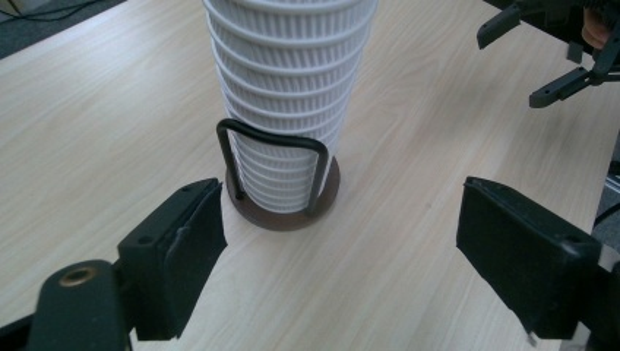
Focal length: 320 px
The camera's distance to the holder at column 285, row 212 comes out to 27.8cm.
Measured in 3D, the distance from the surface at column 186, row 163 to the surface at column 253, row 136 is 15.4cm.
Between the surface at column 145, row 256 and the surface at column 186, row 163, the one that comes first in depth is the surface at column 145, row 256.
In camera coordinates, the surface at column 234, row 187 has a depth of 26.9cm.
